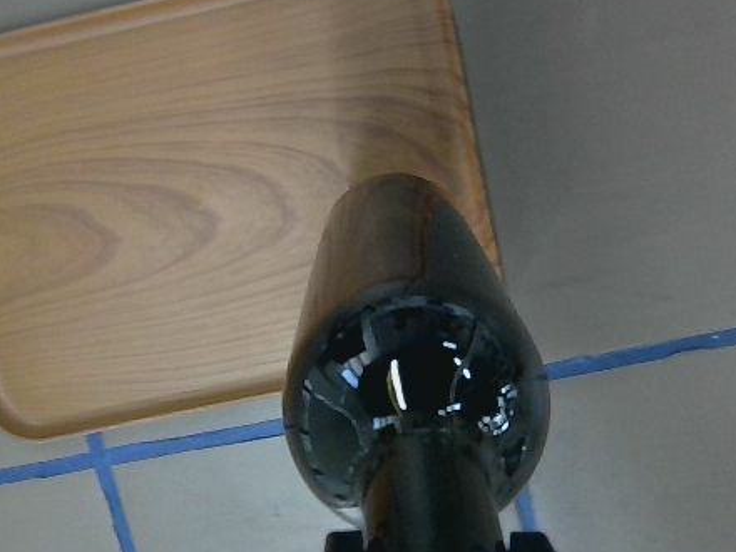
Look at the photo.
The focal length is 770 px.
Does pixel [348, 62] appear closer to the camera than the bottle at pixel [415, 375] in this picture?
nope
